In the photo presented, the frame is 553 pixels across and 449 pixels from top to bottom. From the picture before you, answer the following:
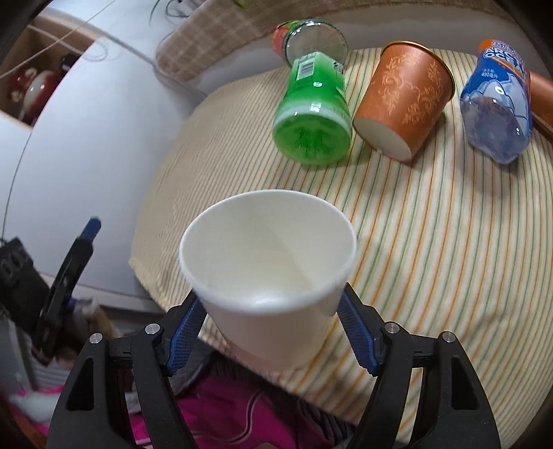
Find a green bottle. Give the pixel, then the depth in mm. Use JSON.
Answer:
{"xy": [313, 114], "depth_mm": 130}

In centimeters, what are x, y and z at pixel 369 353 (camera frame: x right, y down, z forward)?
(3.6, 4.7, 6.4)

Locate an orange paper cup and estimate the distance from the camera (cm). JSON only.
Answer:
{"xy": [403, 104], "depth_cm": 9.9}

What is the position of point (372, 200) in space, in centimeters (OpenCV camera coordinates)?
(7.6, -2.2, 14.8)

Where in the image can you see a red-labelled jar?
(309, 35)

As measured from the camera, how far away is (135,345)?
0.059 metres

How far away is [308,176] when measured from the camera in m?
0.190

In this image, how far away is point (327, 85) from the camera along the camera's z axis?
14.4 centimetres

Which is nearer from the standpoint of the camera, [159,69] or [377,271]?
[377,271]

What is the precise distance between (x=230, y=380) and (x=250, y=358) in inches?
12.44

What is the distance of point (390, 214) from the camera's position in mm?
137

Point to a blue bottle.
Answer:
[496,107]

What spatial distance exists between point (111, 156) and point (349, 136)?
53.6cm

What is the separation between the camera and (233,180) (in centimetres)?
25.3

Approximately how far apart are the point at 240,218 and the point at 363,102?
0.117 m

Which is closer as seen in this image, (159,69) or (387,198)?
(387,198)

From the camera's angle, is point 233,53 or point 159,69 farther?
point 159,69

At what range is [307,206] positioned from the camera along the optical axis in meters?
0.110

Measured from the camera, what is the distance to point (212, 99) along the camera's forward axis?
0.414 meters

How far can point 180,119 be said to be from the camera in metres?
0.507

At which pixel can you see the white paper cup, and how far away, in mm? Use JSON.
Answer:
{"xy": [268, 273], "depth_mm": 130}

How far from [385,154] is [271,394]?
0.361m
